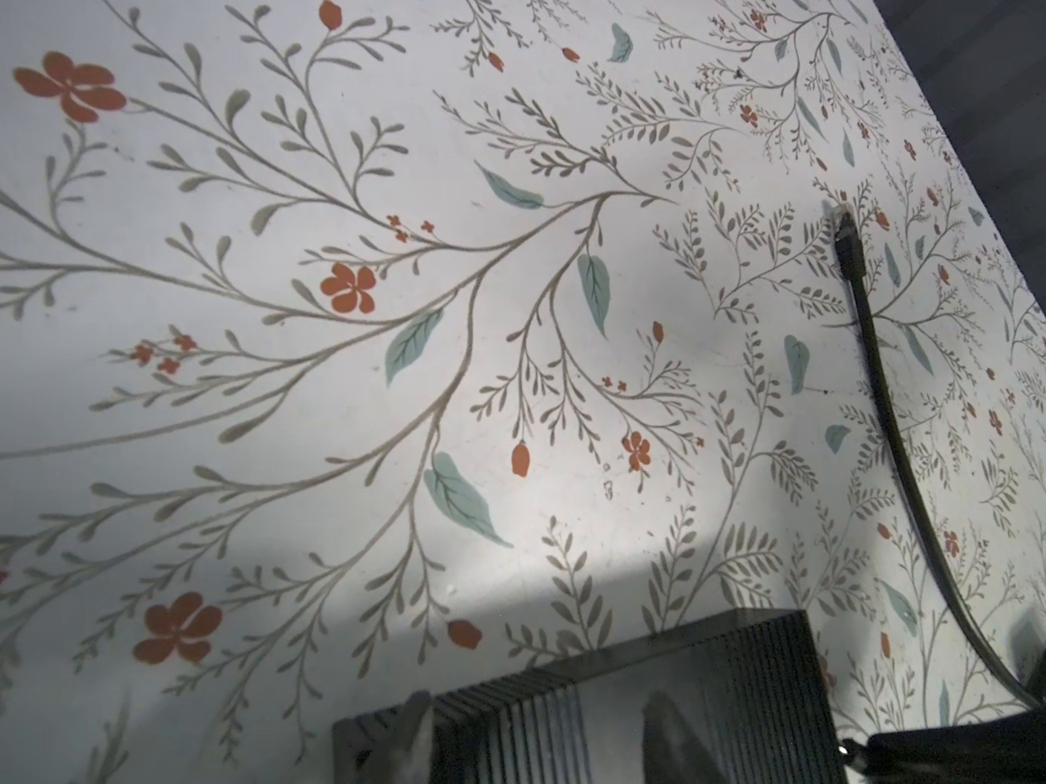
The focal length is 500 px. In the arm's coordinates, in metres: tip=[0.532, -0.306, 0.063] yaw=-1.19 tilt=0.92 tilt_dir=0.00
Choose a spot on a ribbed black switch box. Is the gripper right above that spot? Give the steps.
Ribbed black switch box: at (538, 776)
Where the gripper would land: (497, 713)
Offset right in the picture ≈ 0.010 m
Offset up in the picture ≈ -0.013 m
Picture right, in the arm's axes = (cos(yaw), sin(yaw)) = (cos(-1.19), sin(-1.19)) = (0.372, -0.928)
Picture up, in the arm's axes = (-sin(yaw), cos(yaw)) = (0.928, 0.372)
Move = offset right × picture right + offset up × picture up = 0.010 × (0.372, -0.928) + (-0.013) × (0.928, 0.372) = (-0.008, -0.014) m
Goal = tip + move = (0.532, -0.306) + (-0.008, -0.014) = (0.524, -0.320) m
Length of the move = √((-0.008)² + (-0.014)²) = 0.016 m
Lined up (within 0.02 m)? 0.016 < 0.02, so yes
